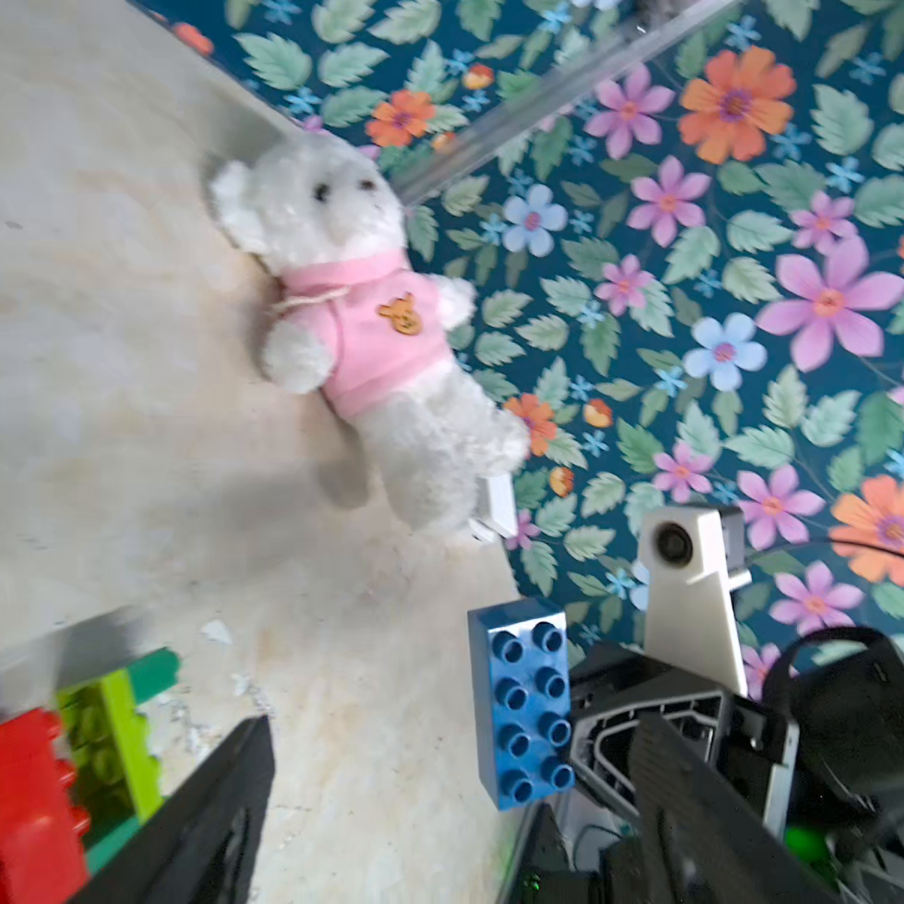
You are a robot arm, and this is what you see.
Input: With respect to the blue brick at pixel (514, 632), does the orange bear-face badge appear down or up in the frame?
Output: Up.
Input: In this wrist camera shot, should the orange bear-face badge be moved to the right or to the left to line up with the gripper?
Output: Right.
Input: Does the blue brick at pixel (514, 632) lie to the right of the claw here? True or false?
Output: True.
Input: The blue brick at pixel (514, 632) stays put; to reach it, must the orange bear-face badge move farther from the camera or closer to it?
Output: Closer.
